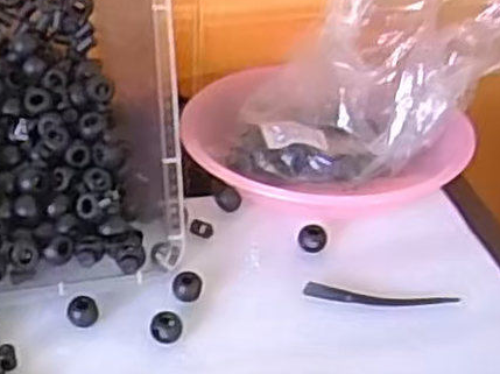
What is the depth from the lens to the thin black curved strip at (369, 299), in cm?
47.3
